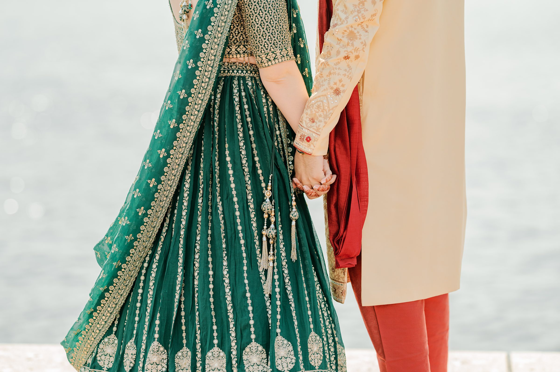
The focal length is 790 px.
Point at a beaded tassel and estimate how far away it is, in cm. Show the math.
Position in the image: (266, 212)
Edge pixels: (262, 269), (270, 175)
Apparent size = sqrt((270 - 262)**2 + (269 - 175)**2) = 94 px
Real size ~ 27.0 cm
Depth = focal length * real size / apparent size = 790 * 27.0 / 94 = 226.9 cm
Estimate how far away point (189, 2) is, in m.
2.326
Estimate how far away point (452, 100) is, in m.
2.395
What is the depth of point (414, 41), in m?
2.290
